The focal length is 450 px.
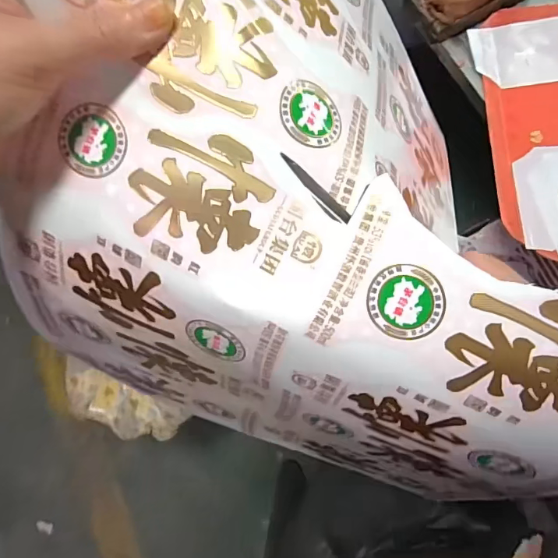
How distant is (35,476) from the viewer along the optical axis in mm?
1572

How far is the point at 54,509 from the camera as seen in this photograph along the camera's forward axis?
1.55 meters

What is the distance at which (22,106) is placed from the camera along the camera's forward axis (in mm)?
199

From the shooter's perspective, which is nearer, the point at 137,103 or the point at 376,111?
the point at 137,103

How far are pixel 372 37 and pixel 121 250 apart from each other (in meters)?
0.21

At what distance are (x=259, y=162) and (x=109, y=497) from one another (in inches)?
60.08

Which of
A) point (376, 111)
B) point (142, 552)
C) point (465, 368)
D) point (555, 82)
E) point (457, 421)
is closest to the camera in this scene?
point (465, 368)

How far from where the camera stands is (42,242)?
0.868ft

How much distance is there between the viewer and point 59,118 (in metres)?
0.23

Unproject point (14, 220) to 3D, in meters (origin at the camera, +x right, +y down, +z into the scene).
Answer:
(-0.134, -0.033, 0.265)

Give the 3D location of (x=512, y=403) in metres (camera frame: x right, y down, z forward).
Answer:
(0.106, 0.056, 0.194)

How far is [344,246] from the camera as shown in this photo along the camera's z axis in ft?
0.67

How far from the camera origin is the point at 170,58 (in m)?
0.21

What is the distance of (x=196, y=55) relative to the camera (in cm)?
20.6

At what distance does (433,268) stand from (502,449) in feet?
0.35

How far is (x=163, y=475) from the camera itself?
1.43 meters

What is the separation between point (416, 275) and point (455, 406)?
6.8 centimetres

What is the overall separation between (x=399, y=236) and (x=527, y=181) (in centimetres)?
63.6

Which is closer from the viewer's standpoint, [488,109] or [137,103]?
[137,103]

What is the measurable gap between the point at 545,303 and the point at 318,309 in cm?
9.8

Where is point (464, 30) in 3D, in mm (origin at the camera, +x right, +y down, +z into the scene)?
(345, -466, 754)

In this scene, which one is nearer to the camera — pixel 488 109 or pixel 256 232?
pixel 256 232

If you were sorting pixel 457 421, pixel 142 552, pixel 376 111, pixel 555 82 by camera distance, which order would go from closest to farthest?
pixel 457 421, pixel 376 111, pixel 555 82, pixel 142 552
